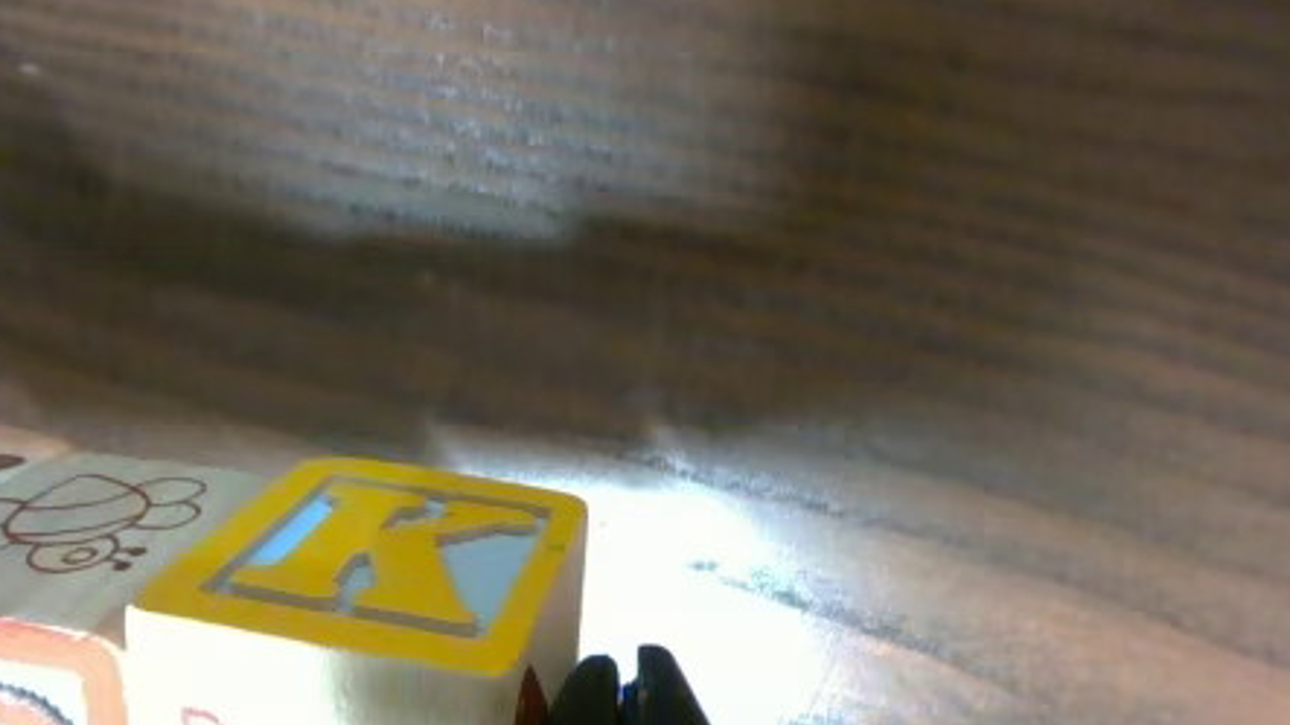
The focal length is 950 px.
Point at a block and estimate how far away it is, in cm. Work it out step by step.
Location: (356, 633)
Edges: (129, 687), (540, 687)
Span in the image = 540 − 129 = 411 px
Physical span ≈ 3.4 cm
Distance = focal length × physical span ÷ span in the image = 950 × 3.4 ÷ 411 = 7.9 cm
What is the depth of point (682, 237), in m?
0.116
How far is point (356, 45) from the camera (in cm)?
11.6
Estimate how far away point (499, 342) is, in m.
0.123
